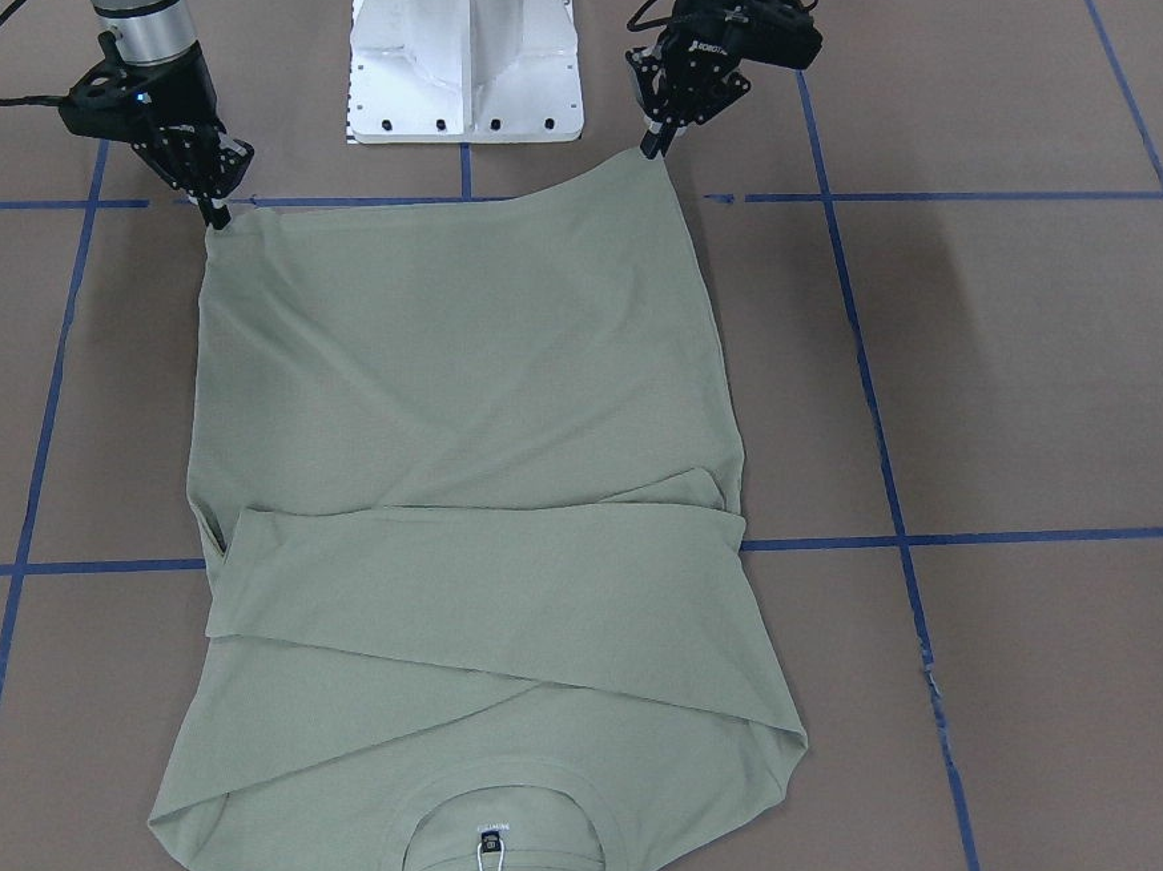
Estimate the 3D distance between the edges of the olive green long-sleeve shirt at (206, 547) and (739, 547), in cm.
47.1
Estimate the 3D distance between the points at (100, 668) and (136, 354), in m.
0.303
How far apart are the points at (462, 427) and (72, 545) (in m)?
0.364
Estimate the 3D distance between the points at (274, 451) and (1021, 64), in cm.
99.8
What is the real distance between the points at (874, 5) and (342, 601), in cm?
97.2
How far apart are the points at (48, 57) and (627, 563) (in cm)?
88.3
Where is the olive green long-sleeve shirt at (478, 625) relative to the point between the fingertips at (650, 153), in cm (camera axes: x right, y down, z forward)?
-16.0, 43.8, -8.7
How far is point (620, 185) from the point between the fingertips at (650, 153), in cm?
4.4
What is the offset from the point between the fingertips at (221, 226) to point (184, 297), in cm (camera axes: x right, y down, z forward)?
-3.1, 7.6, -2.1
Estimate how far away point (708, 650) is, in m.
0.801
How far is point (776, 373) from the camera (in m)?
0.928
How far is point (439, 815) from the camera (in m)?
0.740
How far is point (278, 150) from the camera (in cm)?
101.6
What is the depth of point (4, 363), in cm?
89.0
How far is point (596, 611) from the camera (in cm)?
81.0
